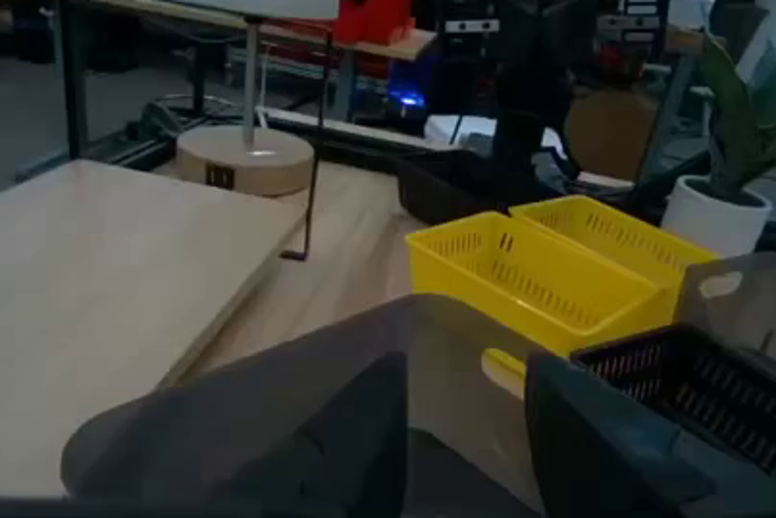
Operator check: the yellow basket at (563, 297) left or right of TCP?
a) left
b) right
=> b) right
The yellow basket at (563, 297) — depth?
a) 83 cm
b) 50 cm
=> b) 50 cm
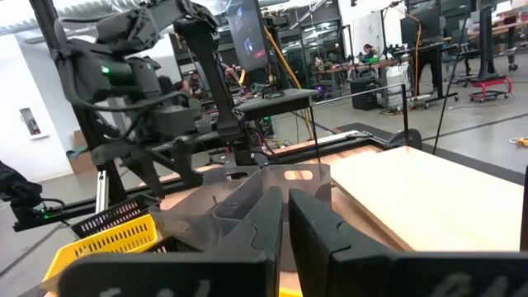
Operator check: the yellow basket at (130, 238) left or right of TCP?
a) left
b) right
=> a) left
The yellow basket at (130, 238) — depth?
a) 43 cm
b) 13 cm
c) 23 cm
d) 78 cm
=> a) 43 cm
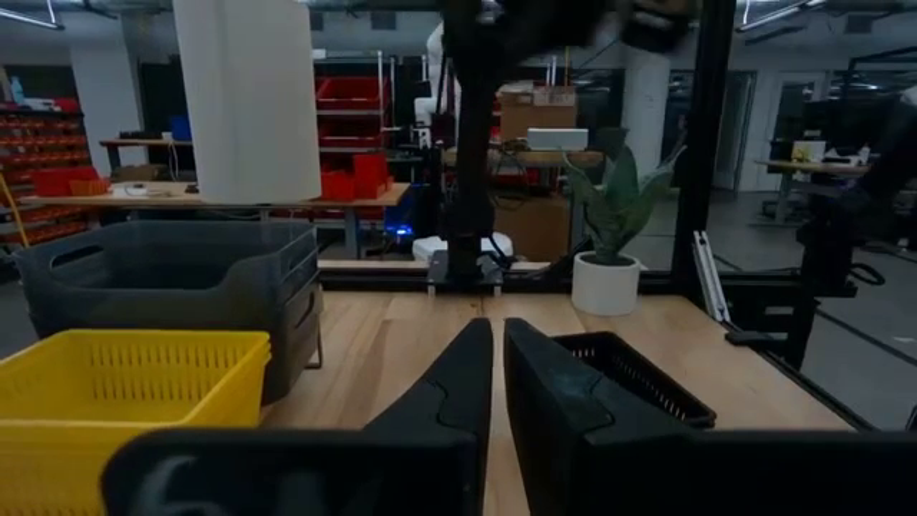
Operator check: the yellow basket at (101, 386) left or right of TCP?
a) left
b) right
=> a) left
The yellow basket — depth?
a) 76 cm
b) 35 cm
c) 166 cm
=> b) 35 cm
